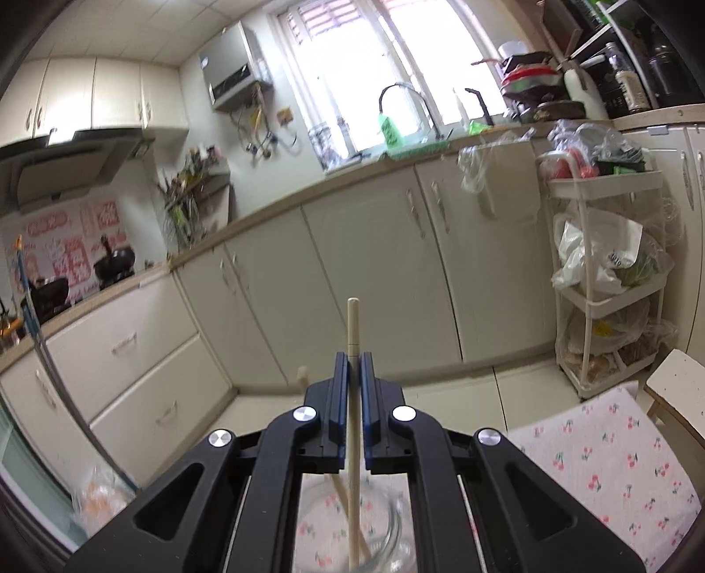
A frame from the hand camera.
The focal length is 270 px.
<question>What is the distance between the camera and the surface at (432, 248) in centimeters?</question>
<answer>76.6 centimeters or so.</answer>
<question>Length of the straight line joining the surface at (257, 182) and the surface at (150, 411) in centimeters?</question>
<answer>That's roughly 129.4 centimeters.</answer>
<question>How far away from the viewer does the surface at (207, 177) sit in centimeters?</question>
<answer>I'd say 129.4 centimeters.</answer>
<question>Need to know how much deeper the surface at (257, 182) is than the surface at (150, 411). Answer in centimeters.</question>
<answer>I'd say 59.4 centimeters.</answer>
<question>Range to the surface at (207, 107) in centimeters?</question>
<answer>Its depth is about 125.4 centimeters.</answer>
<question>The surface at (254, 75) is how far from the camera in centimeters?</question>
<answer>98.4 centimeters or so.</answer>
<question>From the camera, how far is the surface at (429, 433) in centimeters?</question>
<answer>6.7 centimeters, roughly.</answer>
